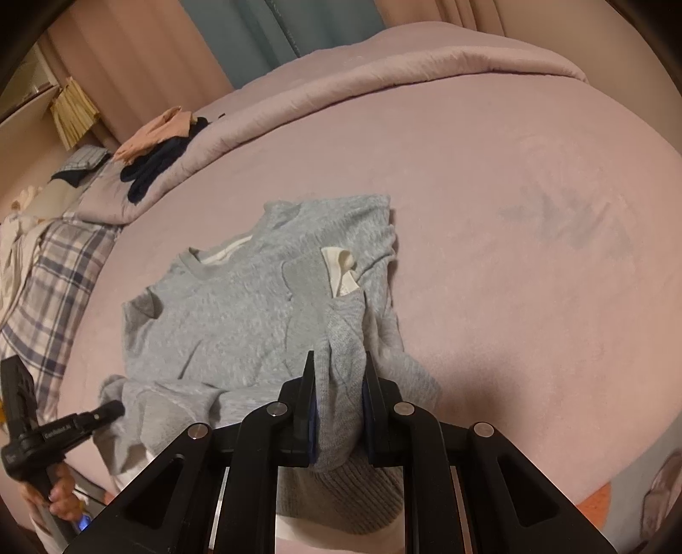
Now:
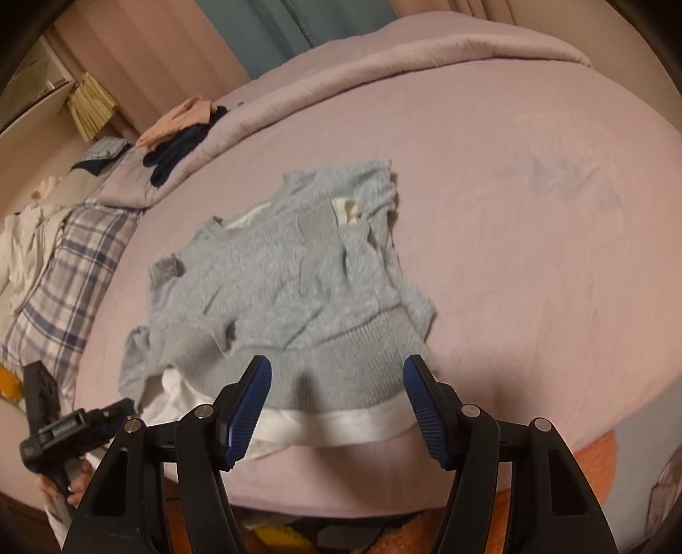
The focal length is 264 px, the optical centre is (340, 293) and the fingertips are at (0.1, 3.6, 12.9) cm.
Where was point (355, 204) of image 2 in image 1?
[349, 254]
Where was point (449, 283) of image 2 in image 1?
[456, 354]
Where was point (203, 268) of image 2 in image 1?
[180, 314]
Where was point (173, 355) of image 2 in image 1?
[153, 435]
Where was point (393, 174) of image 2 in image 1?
[391, 211]
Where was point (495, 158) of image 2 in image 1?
[502, 194]
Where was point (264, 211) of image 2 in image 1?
[244, 246]
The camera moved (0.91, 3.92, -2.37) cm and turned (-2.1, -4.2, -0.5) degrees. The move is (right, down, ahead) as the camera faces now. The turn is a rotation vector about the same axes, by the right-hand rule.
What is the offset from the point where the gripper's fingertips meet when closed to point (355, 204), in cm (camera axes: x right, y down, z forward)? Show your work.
In image 1: (349, 254)
Lens distortion: too large to triangulate
Depth by eye ≈ 22.4 cm
Right of the camera ≈ 1.3 cm
Down from the camera ≈ -7.8 cm
From the fingertips = (right, down, depth) - fingertips = (1.3, -7.8, 22.4) - (0.1, 3.6, 12.9) = (1.2, -11.4, 9.5) cm
Would the fingertips close on that exact spot? no
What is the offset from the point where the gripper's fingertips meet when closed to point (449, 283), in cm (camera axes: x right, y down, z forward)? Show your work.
In image 1: (456, 354)
Lens distortion: too large to triangulate
Depth by eye ≈ 17.0 cm
Right of the camera ≈ 7.5 cm
Down from the camera ≈ -0.7 cm
From the fingertips = (right, down, depth) - fingertips = (7.5, -0.7, 17.0) - (0.1, 3.6, 12.9) = (7.4, -4.3, 4.1) cm
Would the fingertips close on that exact spot? no
